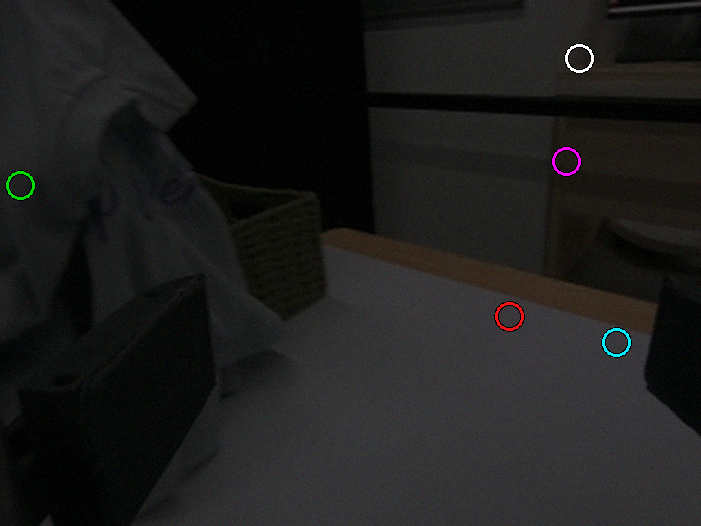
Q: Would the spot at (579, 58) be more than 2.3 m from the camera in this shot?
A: no
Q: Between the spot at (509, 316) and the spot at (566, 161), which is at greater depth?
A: the spot at (566, 161)
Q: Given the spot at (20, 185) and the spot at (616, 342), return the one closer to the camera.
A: the spot at (20, 185)
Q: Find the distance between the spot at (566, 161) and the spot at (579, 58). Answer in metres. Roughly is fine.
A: about 0.3 m
